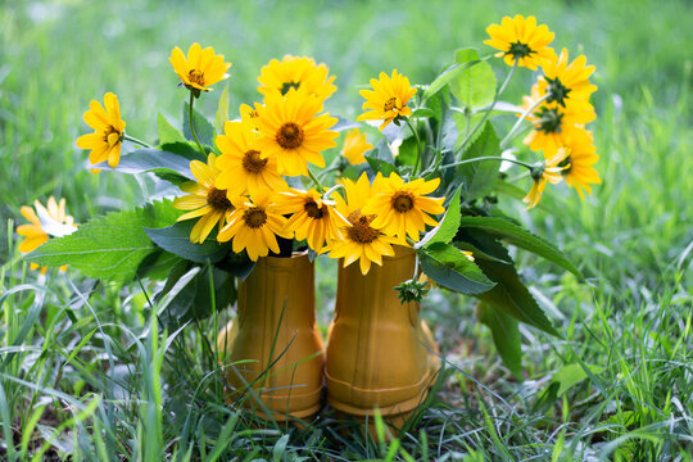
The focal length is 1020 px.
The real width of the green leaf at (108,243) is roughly 0.056 meters.
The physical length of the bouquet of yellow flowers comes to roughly 0.480 meters.
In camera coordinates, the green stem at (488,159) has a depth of 0.883 meters.
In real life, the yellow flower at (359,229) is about 0.072 meters long.
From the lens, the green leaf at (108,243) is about 0.859 meters away.
